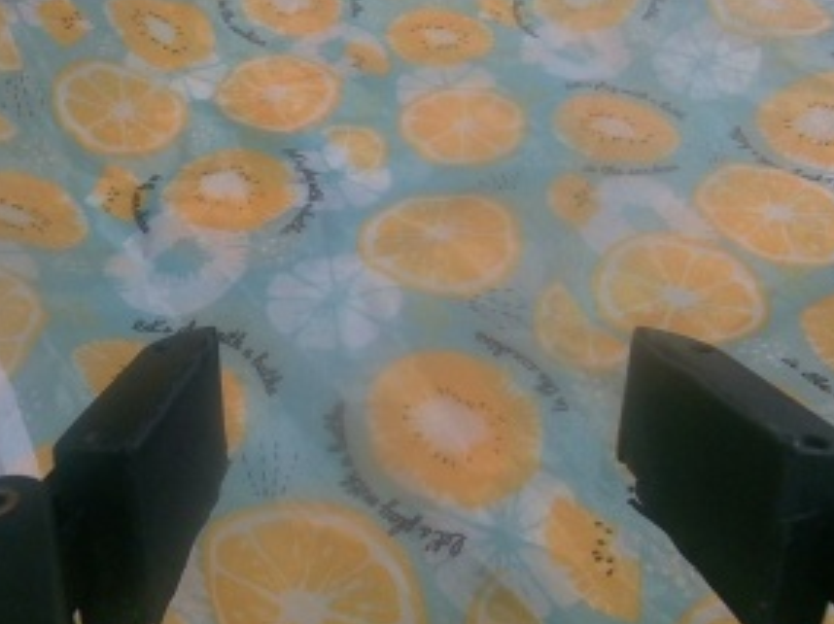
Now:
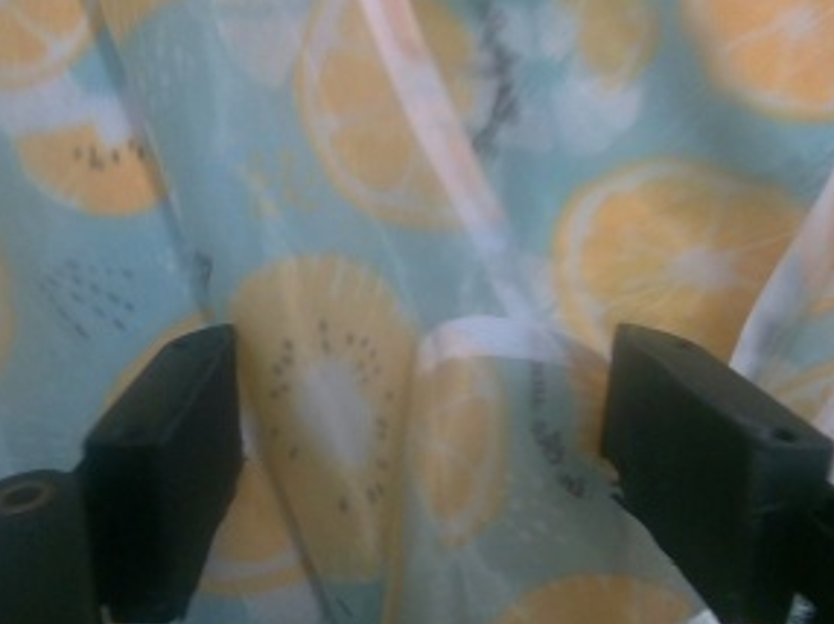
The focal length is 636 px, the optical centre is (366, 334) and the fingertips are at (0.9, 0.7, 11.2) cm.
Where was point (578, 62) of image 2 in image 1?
[351, 167]
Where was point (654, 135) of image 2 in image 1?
[403, 188]
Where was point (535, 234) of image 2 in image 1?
[345, 243]
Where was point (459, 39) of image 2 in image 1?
[282, 169]
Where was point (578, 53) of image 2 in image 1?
[350, 163]
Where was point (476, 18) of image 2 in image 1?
[289, 157]
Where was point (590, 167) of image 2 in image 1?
[370, 210]
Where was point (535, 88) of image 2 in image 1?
[329, 183]
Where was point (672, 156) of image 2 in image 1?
[415, 193]
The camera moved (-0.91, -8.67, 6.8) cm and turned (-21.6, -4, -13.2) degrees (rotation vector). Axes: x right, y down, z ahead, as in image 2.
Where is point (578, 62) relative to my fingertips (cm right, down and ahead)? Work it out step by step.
In image 1: (351, 167)
Lens distortion: small
With the camera's turn undone = (351, 167) rotated by (21.6, 4, 13.2) degrees = (475, -125)
Shift in y = -125 - 62 = -187 px
Pixels from centre = -125 - 334 = -459 px
Depth = (focal length * move down - pixels from centre * move ahead) / shift = (636 * (-8.67) - (-459) * 6.8) / (-187) = (-5514.12 - (-3121.2)) / (-187) = -2392.92 / (-187) = 12.8 cm
Right of the camera = (x - centre x) * depth / focal length = (578 - 366) * 12.8 / 636 = 4.3 cm
Down from the camera = (y - centre y) * depth / focal length = (62 - 334) * 12.8 / 636 = -5.5 cm
From the fingertips = (right, down, depth) - fingertips = (4.3, -5.5, 12.8) - (0.9, 0.7, 11.2) = (3.4, -6.2, 1.6) cm
Would the fingertips close on that exact spot? no
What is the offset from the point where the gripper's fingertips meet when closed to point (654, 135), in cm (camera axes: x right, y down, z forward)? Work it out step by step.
In image 1: (403, 188)
Lens distortion: small
With the camera's turn undone = (403, 188) rotated by (21.6, 4, 13.2) degrees = (529, -82)
Shift in y = -82 - 135 = -217 px
Pixels from centre = -82 - 334 = -416 px
Depth = (focal length * move down - pixels from centre * move ahead) / shift = (636 * (-8.67) - (-416) * 6.8) / (-217) = (-5514.12 - (-2828.8)) / (-217) = -2685.32 / (-217) = 12.4 cm
Right of the camera = (x - centre x) * depth / focal length = (654 - 366) * 12.4 / 636 = 5.6 cm
Down from the camera = (y - centre y) * depth / focal length = (135 - 334) * 12.4 / 636 = -3.9 cm
From the fingertips = (right, down, depth) - fingertips = (5.6, -3.9, 12.4) - (0.9, 0.7, 11.2) = (4.7, -4.6, 1.2) cm
Would the fingertips close on that exact spot? no
